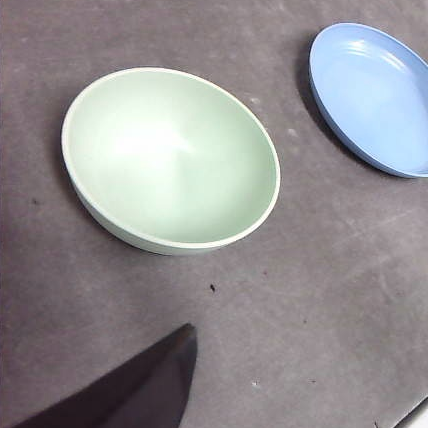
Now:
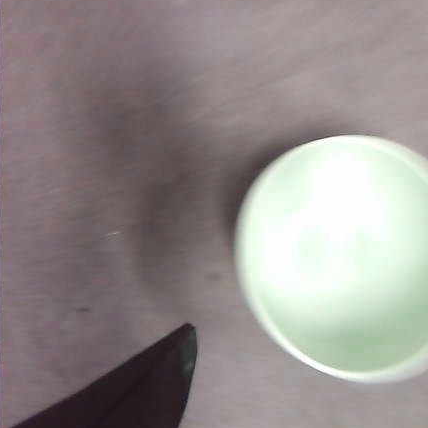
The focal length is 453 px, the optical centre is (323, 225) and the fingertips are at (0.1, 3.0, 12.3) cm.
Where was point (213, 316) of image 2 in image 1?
[38, 236]
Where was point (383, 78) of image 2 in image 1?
[203, 58]
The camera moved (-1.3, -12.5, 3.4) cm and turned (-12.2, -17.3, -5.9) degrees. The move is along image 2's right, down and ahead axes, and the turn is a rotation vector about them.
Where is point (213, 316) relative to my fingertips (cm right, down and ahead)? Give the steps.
Same point in image 1: (38, 236)
Lens distortion: small
With the camera's turn undone = (38, 236) rotated by (12.2, 17.3, 5.9) degrees = (204, 123)
Disparity in y = 123 - 316 = -193 px
Pixels from centre = 123 - 225 = -102 px
Depth = (focal length × move down - pixels from centre × move ahead) / disparity = (453 × (-12.5) - (-102) × 3.4) / (-193) = (-5662.5 - (-346.8)) / (-193) = -5315.7 / (-193) = 27.5 cm
Right of the camera = (x - centre x) × depth / focal length = (213 - 323) × 27.5 / 453 = -6.7 cm
Down from the camera = (y - centre y) × depth / focal length = (316 - 225) × 27.5 / 453 = 5.5 cm
Offset = (right, down, depth) - fingertips = (-6.7, 5.5, 27.5) - (0.1, 3.0, 12.3) = (-6.8, 2.5, 15.2) cm
Between the fingers? no
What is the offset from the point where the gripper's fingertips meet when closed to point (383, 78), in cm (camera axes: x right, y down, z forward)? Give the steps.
Same point in image 1: (203, 58)
Lens distortion: small
With the camera's turn undone = (203, 58) rotated by (12.2, 17.3, 5.9) degrees = (362, -62)
Disparity in y = -62 - 78 = -140 px
Pixels from centre = -62 - 225 = -287 px
Depth = (focal length × move down - pixels from centre × move ahead) / disparity = (453 × (-12.5) - (-287) × 3.4) / (-140) = (-5662.5 - (-975.8)) / (-140) = -4686.7 / (-140) = 33.5 cm
Right of the camera = (x - centre x) × depth / focal length = (383 - 323) × 33.5 / 453 = 4.4 cm
Down from the camera = (y - centre y) × depth / focal length = (78 - 225) × 33.5 / 453 = -10.9 cm
Offset = (right, down, depth) - fingertips = (4.4, -10.9, 33.5) - (0.1, 3.0, 12.3) = (4.3, -13.9, 21.2) cm
Between the fingers? no
